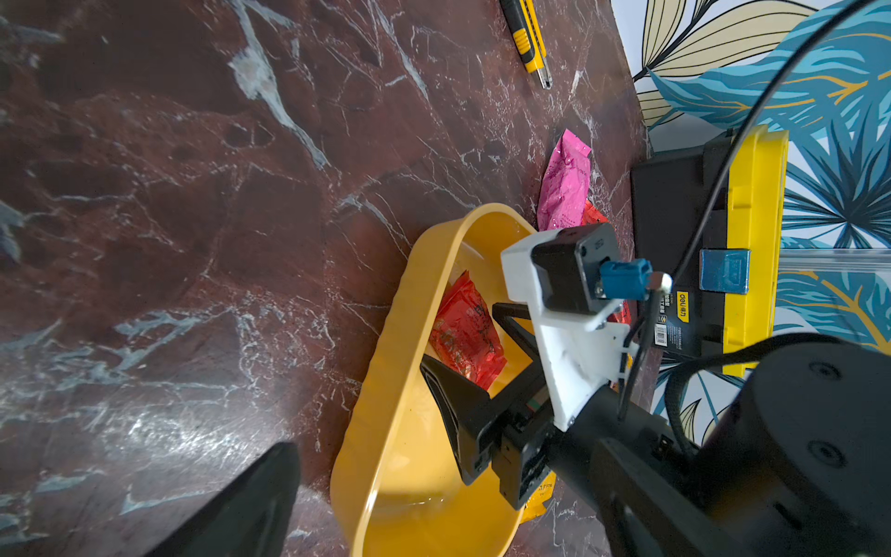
the pink sachet seen at (567, 175) distance from fingertips = 323 mm
required lateral move for the yellow utility knife = right
distance, fingertips to the red sachet seen at (465, 341) = 156 mm
remaining stroke from the fingertips to the yellow utility knife = 308 mm
the yellow utility knife up/down offset (gripper frame) = up 151 mm
